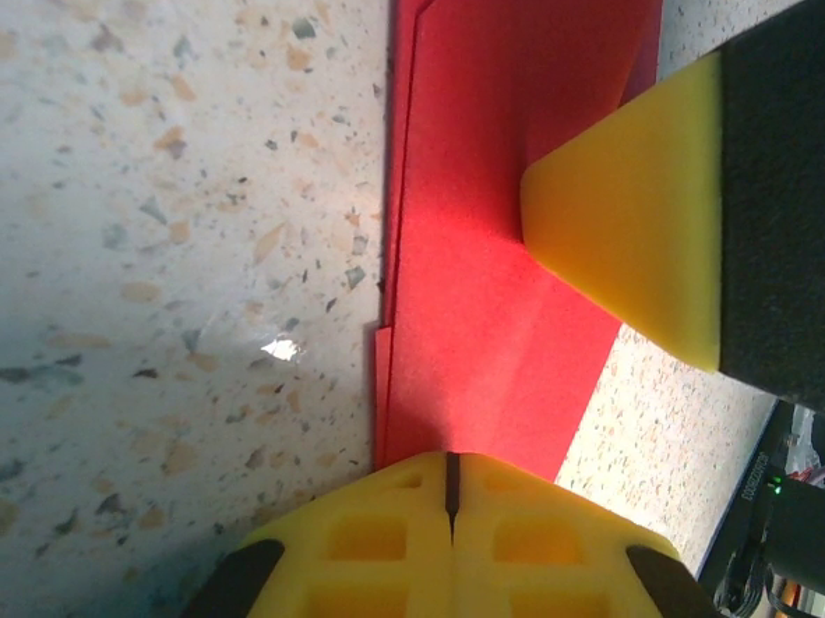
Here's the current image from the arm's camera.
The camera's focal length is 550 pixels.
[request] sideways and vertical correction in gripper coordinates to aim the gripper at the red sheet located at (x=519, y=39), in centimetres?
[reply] Right 1.1 centimetres and up 6.8 centimetres
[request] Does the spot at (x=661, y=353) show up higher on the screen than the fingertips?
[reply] Yes
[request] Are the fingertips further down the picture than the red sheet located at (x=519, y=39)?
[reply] Yes
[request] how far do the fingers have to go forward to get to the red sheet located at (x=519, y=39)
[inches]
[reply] 1.3 inches
